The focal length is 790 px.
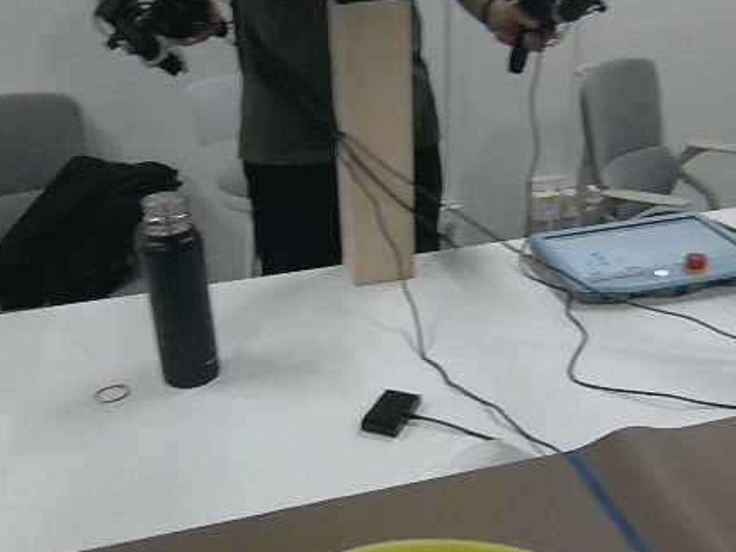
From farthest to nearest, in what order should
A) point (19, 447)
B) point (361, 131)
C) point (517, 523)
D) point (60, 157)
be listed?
1. point (60, 157)
2. point (361, 131)
3. point (19, 447)
4. point (517, 523)

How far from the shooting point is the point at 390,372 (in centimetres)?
95.7

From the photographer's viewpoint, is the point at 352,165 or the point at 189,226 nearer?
the point at 189,226

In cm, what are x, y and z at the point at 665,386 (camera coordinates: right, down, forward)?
(33.1, 12.3, 86.1)

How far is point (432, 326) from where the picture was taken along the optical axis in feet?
3.40

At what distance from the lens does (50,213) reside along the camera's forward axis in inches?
80.12

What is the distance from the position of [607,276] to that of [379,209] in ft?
1.07

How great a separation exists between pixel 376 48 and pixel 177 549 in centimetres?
70.4

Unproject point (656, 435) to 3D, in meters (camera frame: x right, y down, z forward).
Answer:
(0.232, 0.128, 0.620)

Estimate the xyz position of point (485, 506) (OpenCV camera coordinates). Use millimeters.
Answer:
(85, 167, 559)

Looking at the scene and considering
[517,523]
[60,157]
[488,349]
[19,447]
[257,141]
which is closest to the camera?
[517,523]

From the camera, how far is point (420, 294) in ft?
3.69

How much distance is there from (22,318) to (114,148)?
1.18 metres

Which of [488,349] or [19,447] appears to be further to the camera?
[488,349]

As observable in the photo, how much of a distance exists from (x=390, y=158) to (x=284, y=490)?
50.2 cm

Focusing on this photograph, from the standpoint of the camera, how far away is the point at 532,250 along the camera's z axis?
3.856 ft

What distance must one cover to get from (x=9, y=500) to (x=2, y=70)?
64.47 inches

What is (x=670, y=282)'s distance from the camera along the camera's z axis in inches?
40.63

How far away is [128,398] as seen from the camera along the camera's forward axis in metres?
0.95

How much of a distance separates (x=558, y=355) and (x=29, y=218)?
5.130ft

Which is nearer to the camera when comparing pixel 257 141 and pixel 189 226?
pixel 189 226

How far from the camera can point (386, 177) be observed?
1.10 metres

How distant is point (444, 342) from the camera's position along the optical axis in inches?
39.27
